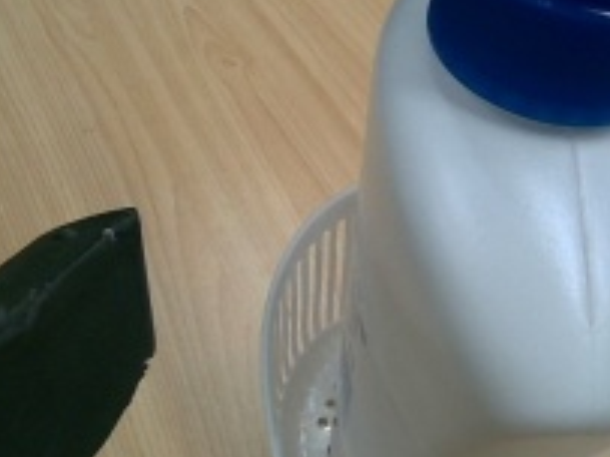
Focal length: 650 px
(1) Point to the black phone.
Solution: I'd need a view that shows the black phone, and this one doesn't.
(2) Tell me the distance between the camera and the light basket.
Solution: 26.6 centimeters
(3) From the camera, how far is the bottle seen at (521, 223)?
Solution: 8.1 centimeters
